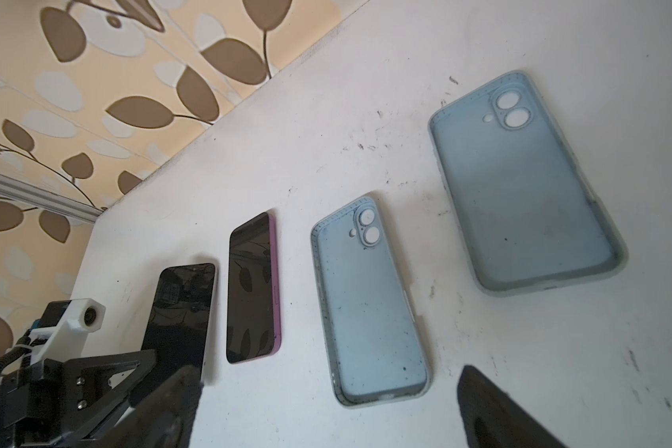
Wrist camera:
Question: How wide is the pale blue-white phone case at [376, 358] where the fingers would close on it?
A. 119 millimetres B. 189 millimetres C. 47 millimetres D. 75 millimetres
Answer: D. 75 millimetres

